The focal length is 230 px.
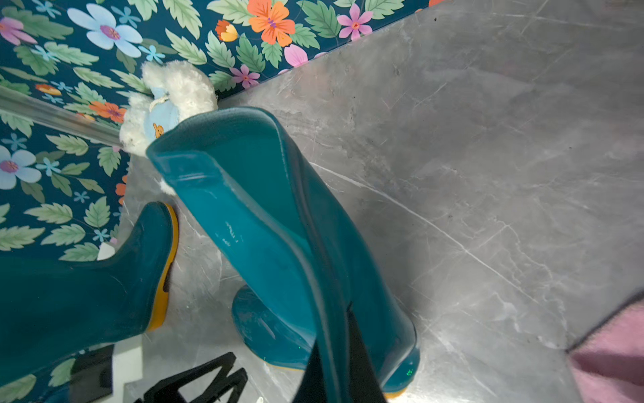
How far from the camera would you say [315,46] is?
0.405 metres

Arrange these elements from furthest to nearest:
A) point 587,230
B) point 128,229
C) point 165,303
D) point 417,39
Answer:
point 128,229 → point 165,303 → point 417,39 → point 587,230

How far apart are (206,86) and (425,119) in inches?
12.68

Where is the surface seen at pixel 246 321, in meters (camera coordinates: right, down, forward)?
(-0.112, 0.155, 0.301)

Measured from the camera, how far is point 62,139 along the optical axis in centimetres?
55.2

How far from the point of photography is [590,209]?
0.221m

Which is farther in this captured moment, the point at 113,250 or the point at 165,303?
the point at 113,250

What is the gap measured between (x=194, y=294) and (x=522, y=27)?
638mm

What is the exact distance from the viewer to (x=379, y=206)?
12.27 inches

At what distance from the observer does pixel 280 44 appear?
39.8cm

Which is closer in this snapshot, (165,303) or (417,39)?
(417,39)

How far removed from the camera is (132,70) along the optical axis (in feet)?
1.425

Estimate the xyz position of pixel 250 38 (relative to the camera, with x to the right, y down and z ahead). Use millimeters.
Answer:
(-137, -252, 385)

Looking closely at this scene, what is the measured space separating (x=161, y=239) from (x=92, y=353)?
11.01 inches

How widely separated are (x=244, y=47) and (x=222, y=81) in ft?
0.328

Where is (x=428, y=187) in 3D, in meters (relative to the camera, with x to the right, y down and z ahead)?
(0.125, -0.011, 0.289)

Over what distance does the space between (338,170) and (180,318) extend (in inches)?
16.10

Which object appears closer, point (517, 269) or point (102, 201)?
point (517, 269)

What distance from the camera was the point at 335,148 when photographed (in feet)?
1.178

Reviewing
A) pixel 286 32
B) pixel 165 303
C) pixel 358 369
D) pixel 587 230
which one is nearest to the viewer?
pixel 358 369

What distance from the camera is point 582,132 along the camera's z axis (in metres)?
0.234

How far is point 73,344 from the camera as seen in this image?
0.350 metres

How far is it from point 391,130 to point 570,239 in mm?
222
